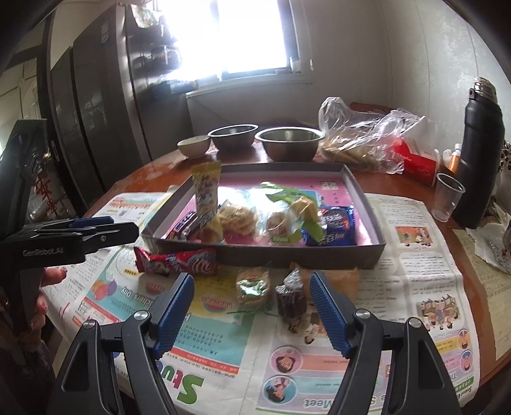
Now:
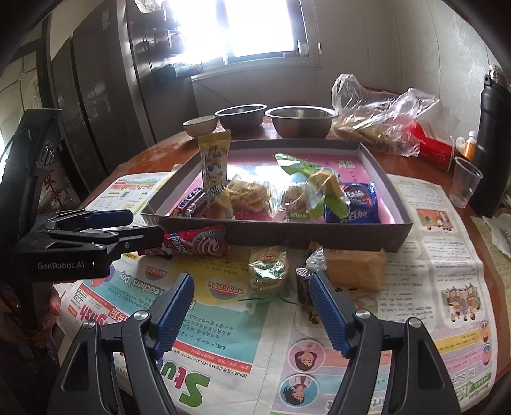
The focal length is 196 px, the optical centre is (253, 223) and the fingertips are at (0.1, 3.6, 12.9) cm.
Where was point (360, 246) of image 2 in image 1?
[335, 266]
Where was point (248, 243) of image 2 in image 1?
[236, 263]
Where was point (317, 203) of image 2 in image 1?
[296, 228]
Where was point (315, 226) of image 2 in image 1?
[295, 249]
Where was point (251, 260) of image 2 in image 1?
[238, 279]
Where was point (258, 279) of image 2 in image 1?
[244, 295]
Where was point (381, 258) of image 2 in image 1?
[354, 276]
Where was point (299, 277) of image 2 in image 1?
[278, 294]
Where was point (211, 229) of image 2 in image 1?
[204, 251]
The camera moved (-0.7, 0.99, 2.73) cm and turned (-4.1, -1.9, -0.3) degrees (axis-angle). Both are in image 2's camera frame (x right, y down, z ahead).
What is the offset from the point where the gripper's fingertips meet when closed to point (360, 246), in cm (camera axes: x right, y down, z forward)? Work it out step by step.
In image 1: (335, 266)
Lens distortion: too large to triangulate
Estimated depth: about 17.2 cm
Right of the camera: about 10.5 cm
Down from the camera: about 2.3 cm
Offset = (right, down, depth) - fingertips = (10.5, 2.3, 17.2) - (0.1, 3.6, 12.9) = (10.4, -1.3, 4.3) cm
Between the fingers? no
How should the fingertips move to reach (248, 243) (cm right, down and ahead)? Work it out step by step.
In image 1: (236, 263)
Lens distortion: small
Corrected for the turn = (236, 263) rotated by (4.1, 1.9, 0.3) degrees = (243, 248)
Parallax in x = 243 - 248 = -5 px, too small to triangulate
Estimated depth: about 20.0 cm
Right of the camera = (x - centre x) * depth / focal length = (248 - 253) * 20.0 / 196 = -0.5 cm
Down from the camera = (y - centre y) * depth / focal length = (243 - 223) * 20.0 / 196 = 2.0 cm
Offset = (right, down, depth) - fingertips = (-0.5, 2.0, 20.0) - (0.1, 3.6, 12.9) = (-0.6, -1.6, 7.1) cm
Between the fingers? no
